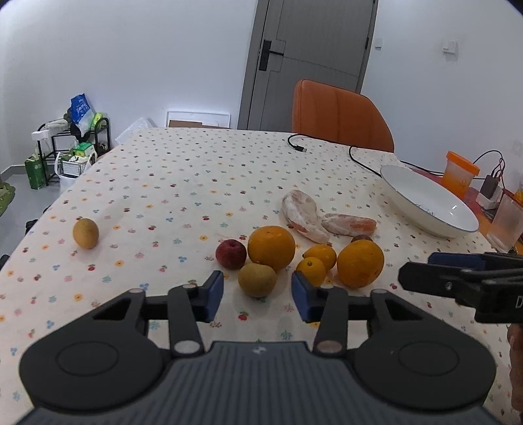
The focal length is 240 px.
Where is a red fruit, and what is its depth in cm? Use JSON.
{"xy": [231, 253], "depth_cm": 19.3}
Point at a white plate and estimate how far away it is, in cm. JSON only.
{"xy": [458, 220], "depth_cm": 33.4}
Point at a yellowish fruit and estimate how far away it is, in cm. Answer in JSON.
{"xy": [360, 262], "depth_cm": 18.5}
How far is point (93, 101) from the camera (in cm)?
139.6
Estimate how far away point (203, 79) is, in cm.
148.6
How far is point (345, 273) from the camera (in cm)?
19.1
